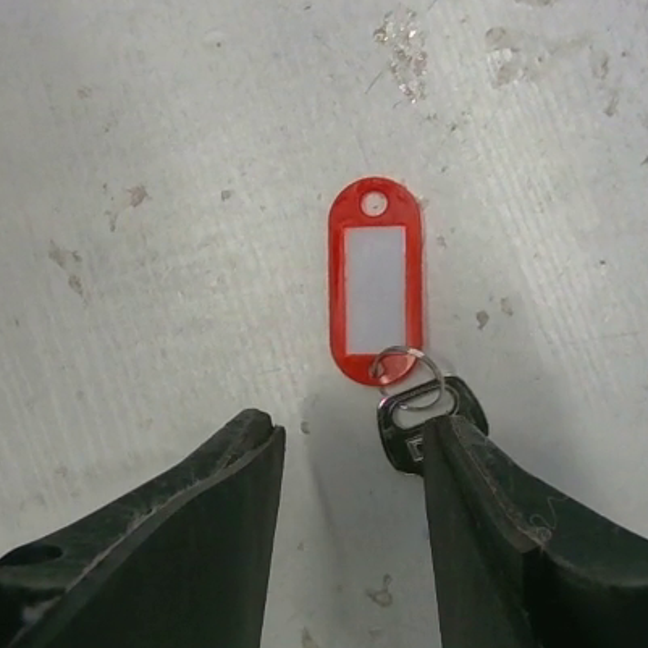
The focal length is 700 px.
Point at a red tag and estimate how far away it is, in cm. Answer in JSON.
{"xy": [375, 212], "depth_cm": 16.7}
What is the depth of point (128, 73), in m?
0.175
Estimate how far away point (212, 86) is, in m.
0.172
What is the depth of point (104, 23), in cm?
17.6
